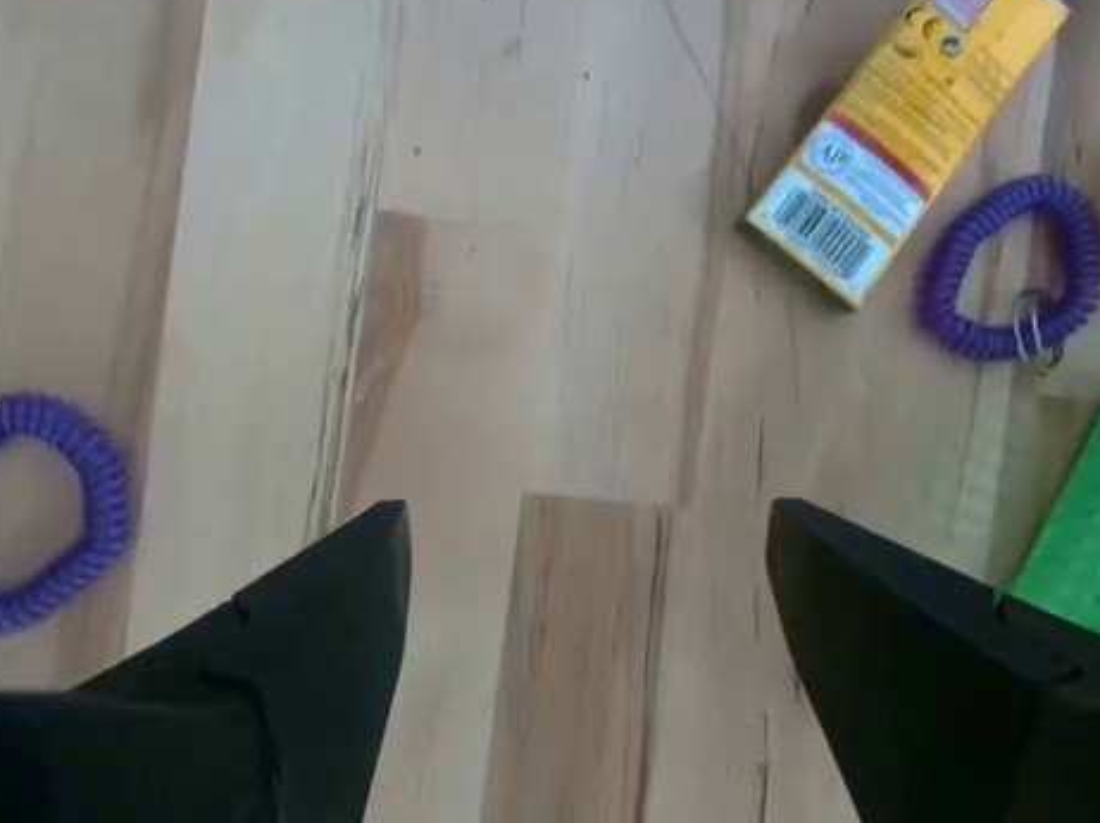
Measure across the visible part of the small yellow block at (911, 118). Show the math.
Real size: about 3.5 cm
Opposite edges: (855, 74), (964, 159)
Size in pixels = sqrt((964 - 855)^2 + (159 - 74)^2) = 138 px
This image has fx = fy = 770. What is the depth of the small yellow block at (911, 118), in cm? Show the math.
Distance from the camera = focal length * real size / size in pixels = 770 * 3.5 / 138 = 19.5 cm
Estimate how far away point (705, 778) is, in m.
0.200
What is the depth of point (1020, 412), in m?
0.212
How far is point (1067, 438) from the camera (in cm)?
21.5
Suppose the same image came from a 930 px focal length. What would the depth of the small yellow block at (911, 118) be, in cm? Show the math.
Distance from the camera = focal length * real size / size in pixels = 930 * 3.5 / 138 = 23.6 cm
